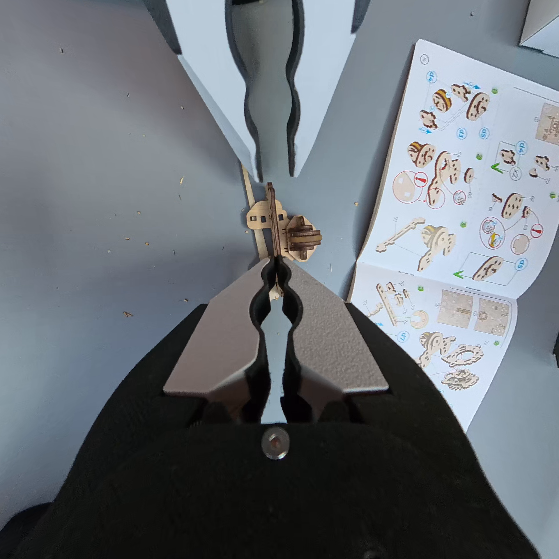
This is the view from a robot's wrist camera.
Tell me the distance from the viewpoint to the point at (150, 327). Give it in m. approximately 0.171 m
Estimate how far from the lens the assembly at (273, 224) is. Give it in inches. approximately 6.1 in
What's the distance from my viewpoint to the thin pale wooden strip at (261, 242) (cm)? approximately 16.7 cm
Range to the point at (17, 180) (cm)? approximately 14.8 cm
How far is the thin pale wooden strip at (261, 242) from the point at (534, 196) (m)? approximately 0.204 m
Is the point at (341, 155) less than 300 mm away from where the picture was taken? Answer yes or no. yes
